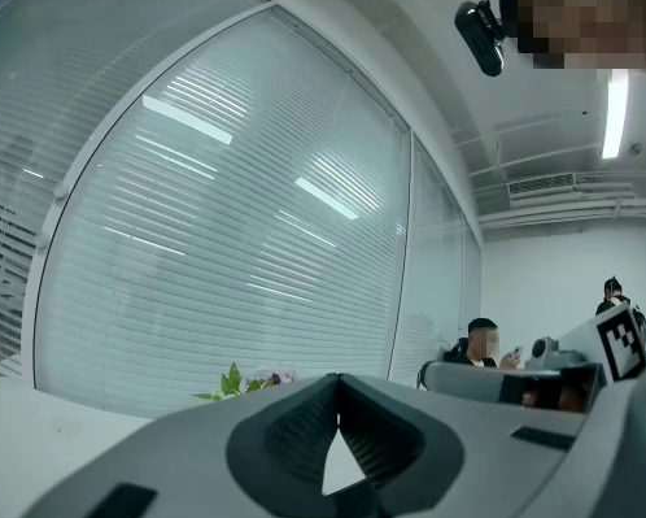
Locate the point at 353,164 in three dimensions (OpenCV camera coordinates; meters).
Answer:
(0.117, -0.378, 0.736)

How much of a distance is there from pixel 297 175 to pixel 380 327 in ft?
2.066

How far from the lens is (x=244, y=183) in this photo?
1.524ft

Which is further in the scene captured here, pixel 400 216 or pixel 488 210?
pixel 488 210

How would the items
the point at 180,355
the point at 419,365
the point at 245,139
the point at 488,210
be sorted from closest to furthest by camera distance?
the point at 180,355
the point at 245,139
the point at 419,365
the point at 488,210

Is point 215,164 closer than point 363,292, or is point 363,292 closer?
point 215,164

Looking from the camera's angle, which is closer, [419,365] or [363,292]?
[363,292]

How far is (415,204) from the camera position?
1012 millimetres

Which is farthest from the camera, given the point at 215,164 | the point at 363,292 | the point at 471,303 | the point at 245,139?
the point at 471,303

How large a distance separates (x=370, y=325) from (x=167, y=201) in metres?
0.715

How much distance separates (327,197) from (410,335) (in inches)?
28.51

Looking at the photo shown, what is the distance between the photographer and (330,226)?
62.8 cm

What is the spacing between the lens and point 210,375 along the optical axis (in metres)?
0.363

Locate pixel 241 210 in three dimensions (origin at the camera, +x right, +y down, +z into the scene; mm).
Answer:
(-197, -118, 457)

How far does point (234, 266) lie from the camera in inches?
17.07

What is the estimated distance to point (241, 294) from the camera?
43.8 centimetres

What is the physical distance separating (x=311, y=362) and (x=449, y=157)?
212.6 centimetres

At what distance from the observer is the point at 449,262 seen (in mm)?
1284

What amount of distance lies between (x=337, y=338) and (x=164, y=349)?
47.8cm

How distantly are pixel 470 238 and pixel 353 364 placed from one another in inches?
80.79

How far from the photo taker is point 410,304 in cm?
85.8

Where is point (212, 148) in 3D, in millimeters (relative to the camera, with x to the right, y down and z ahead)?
(-269, -271, 415)

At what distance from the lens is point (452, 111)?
160.9 centimetres
